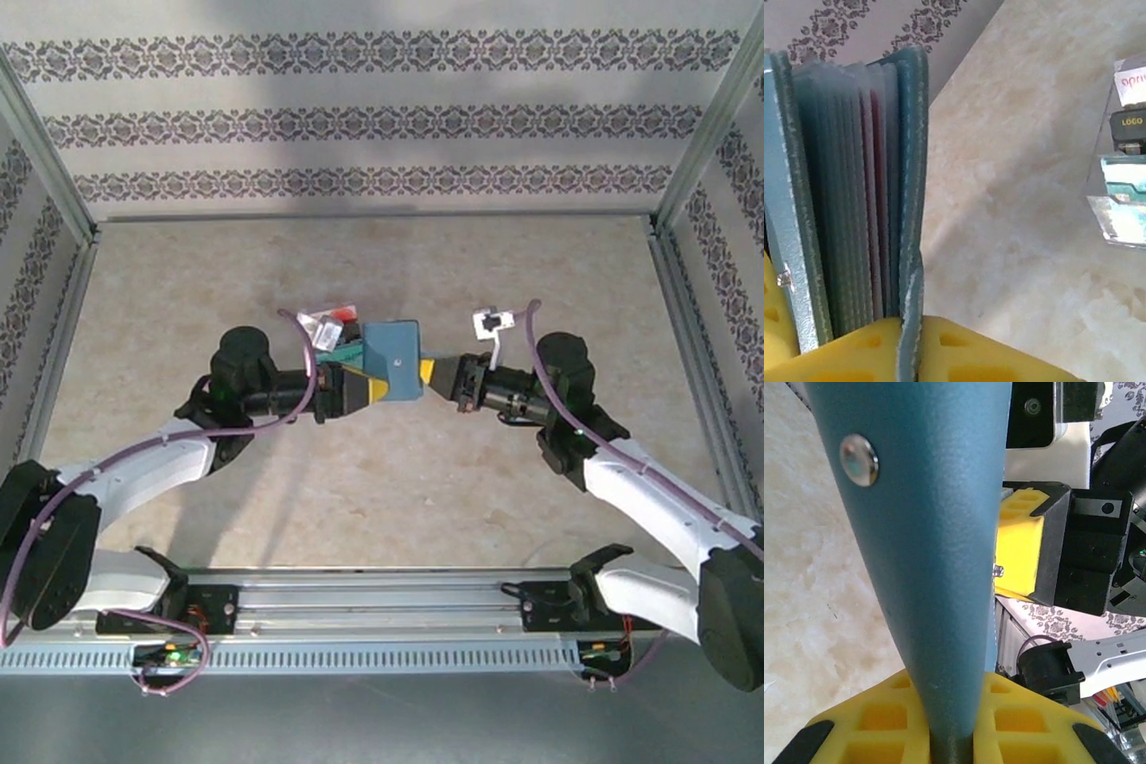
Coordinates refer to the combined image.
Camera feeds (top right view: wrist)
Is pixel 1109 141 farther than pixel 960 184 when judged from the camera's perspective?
No

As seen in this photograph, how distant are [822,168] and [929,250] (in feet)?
1.449

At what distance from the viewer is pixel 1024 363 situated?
0.074 m

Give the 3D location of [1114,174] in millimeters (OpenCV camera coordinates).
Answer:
(114, -12, 331)

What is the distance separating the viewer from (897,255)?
9.4 centimetres

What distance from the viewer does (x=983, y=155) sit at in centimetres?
55.3

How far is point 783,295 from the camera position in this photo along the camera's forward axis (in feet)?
0.448

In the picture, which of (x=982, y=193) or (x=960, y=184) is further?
(x=960, y=184)

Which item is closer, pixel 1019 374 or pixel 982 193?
pixel 1019 374

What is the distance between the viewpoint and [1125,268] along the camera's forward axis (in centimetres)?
33.8

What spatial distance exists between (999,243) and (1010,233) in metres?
0.015

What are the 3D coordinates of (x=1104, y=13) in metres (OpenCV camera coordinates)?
(0.176, -0.213, 0.540)

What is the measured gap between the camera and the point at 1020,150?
505 millimetres

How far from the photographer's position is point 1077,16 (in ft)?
1.890

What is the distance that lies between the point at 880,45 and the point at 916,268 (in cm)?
72.7

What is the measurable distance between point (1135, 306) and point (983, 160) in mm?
271

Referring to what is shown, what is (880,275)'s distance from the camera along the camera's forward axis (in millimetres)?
95
